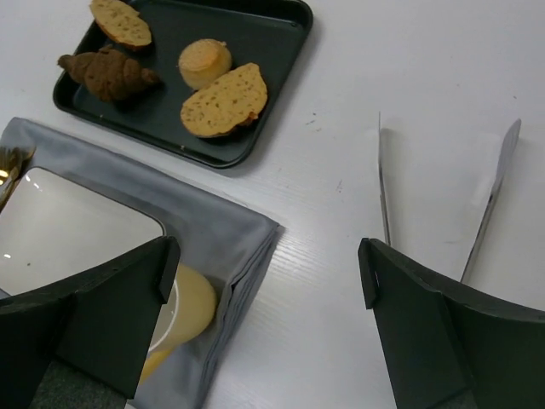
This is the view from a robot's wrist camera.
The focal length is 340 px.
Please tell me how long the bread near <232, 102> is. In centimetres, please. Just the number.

10.8

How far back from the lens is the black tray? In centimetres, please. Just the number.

44.1

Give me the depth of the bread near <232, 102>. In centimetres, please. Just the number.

39.6

